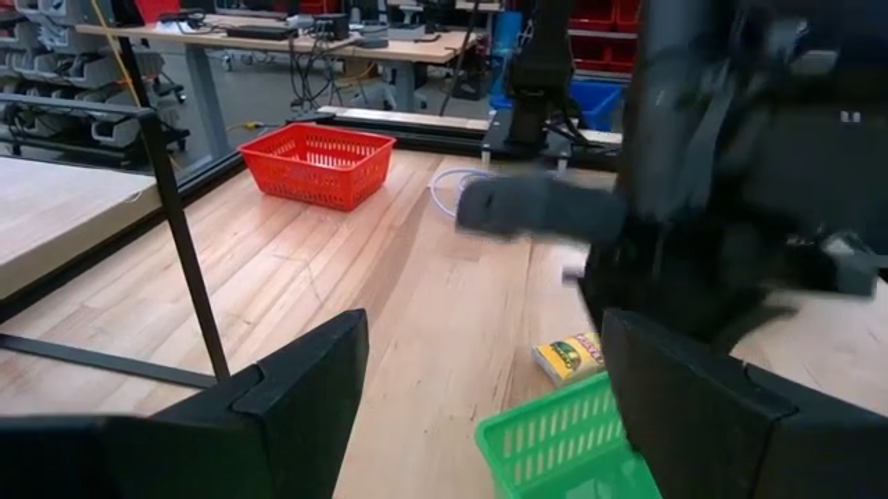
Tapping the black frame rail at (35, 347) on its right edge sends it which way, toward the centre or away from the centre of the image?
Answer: away from the centre
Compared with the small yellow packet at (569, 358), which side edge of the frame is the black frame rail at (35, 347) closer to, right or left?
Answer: left
